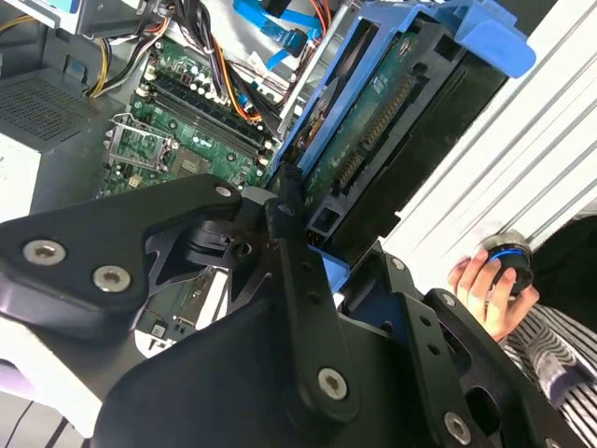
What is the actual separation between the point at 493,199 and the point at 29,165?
50.0cm

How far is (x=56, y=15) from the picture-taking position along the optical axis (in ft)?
0.792

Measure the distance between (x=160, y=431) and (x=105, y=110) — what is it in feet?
1.385

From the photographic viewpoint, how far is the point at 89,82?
1.367ft

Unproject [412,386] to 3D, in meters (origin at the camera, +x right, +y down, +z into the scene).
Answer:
(0.024, 0.035, 0.077)

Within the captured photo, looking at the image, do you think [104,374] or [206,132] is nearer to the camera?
[104,374]

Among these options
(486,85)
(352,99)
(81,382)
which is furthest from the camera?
(352,99)

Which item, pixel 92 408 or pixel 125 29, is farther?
pixel 125 29

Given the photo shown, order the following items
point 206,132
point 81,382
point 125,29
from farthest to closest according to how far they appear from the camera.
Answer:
point 206,132
point 125,29
point 81,382

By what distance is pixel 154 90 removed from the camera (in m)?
0.396

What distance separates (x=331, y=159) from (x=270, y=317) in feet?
0.235

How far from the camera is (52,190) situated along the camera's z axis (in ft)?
1.165

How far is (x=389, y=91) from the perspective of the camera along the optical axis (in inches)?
4.34

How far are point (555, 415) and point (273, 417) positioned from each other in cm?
7.3

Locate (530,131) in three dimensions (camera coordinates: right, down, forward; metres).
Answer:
(0.266, -0.103, 0.417)

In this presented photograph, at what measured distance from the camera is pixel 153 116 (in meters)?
0.422

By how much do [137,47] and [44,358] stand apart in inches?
15.68

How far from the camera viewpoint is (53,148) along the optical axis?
12.43 inches

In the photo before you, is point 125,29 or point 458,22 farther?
point 125,29

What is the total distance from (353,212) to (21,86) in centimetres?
38.8

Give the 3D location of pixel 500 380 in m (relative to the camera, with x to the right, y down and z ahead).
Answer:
(0.053, 0.042, 0.096)

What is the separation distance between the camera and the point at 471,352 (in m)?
0.105

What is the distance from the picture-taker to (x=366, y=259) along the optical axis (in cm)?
13.3
